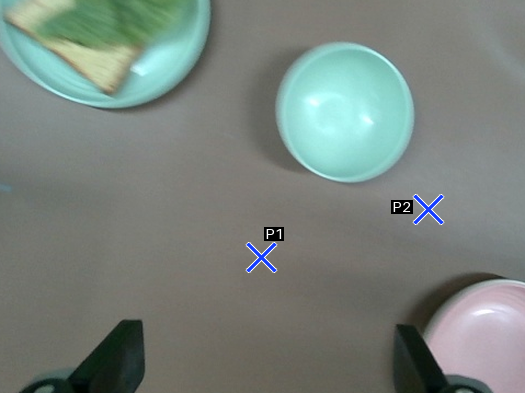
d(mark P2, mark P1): 20 cm
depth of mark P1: 48 cm
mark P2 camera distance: 48 cm
